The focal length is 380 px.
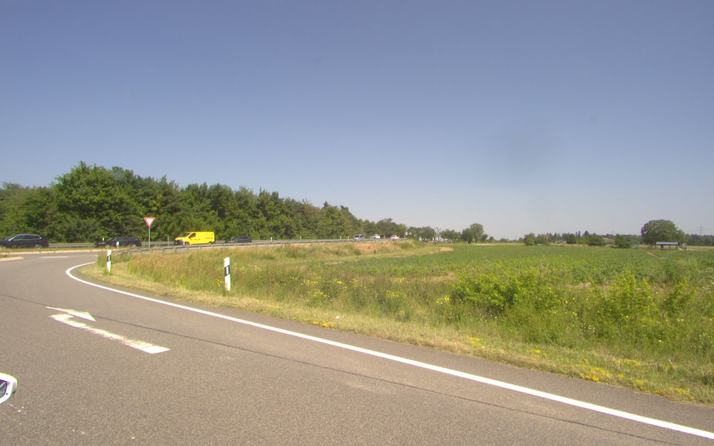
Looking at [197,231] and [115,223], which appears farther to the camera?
[197,231]

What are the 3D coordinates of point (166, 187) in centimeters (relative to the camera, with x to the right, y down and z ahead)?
(-2813, -510, 5587)

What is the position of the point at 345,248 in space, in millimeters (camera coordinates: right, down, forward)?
(-2124, 4293, 66377)

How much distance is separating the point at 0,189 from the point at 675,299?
292ft

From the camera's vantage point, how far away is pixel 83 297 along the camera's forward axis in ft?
30.6

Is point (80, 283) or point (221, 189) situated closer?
point (80, 283)

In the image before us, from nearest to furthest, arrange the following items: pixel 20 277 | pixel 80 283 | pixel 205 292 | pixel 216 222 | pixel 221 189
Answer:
1. pixel 205 292
2. pixel 80 283
3. pixel 20 277
4. pixel 216 222
5. pixel 221 189

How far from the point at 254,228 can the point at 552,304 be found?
6474cm

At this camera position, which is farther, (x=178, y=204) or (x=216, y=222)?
(x=216, y=222)

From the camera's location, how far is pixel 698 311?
7.35 m

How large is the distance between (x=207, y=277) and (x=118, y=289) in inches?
165

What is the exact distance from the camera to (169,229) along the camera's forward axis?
176 feet

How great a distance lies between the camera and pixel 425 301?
9.79 m

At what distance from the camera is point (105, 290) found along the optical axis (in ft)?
35.7

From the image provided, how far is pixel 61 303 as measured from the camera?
844 cm

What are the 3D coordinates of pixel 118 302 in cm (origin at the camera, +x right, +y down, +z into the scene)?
(-558, 179, 876)

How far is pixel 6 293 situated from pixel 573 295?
14.1m

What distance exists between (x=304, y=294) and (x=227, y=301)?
2866mm

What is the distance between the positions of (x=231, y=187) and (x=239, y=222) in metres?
6.89

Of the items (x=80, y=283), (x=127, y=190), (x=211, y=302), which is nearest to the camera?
(x=211, y=302)

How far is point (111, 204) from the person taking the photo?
4847 cm

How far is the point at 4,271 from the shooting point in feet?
53.0

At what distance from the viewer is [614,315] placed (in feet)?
23.7
